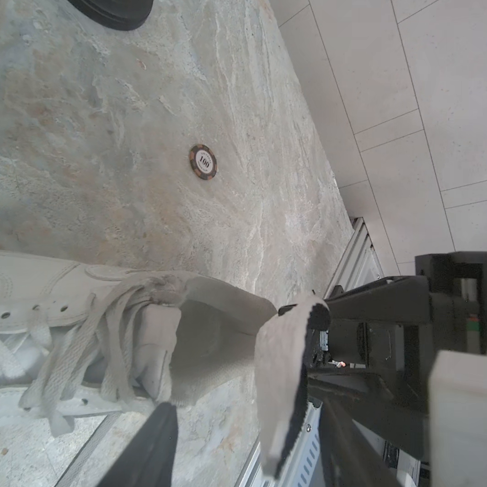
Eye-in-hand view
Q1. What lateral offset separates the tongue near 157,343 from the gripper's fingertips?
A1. Left 45 mm.

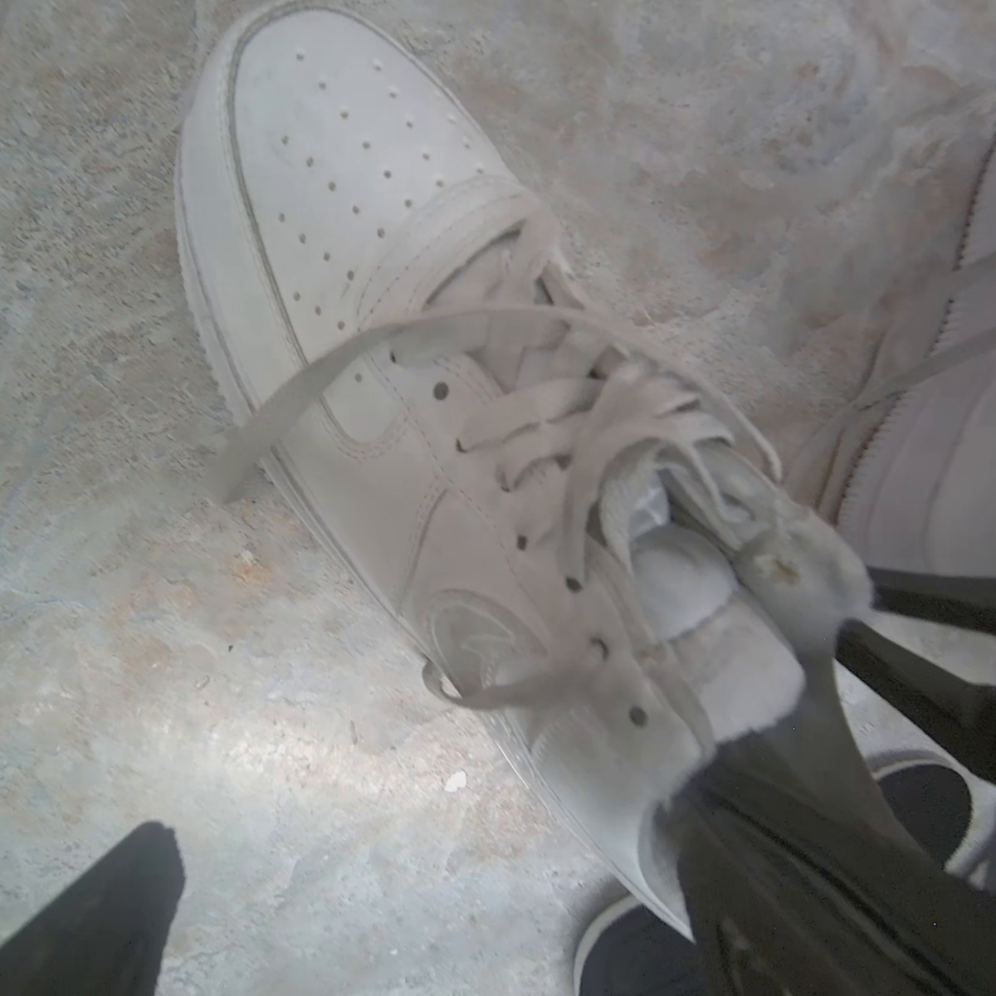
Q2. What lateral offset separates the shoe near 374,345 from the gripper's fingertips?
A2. Left 14 mm.

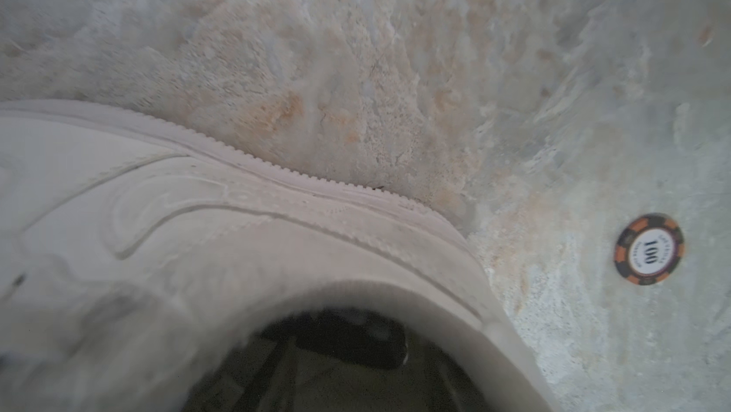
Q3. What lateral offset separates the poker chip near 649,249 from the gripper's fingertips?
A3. Right 175 mm.

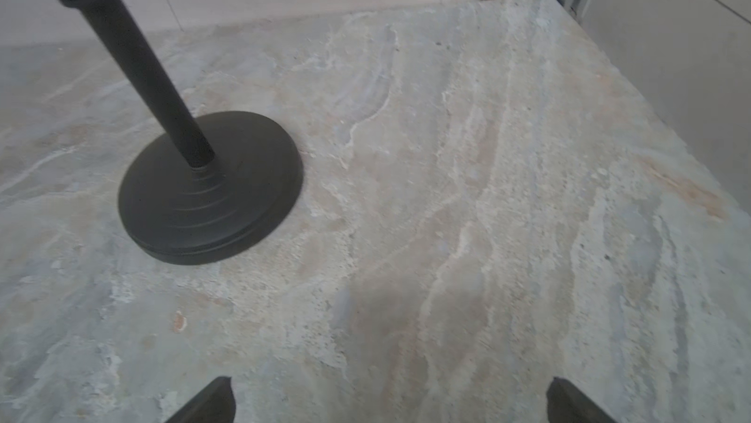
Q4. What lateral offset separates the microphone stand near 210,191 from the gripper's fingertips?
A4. Left 115 mm.

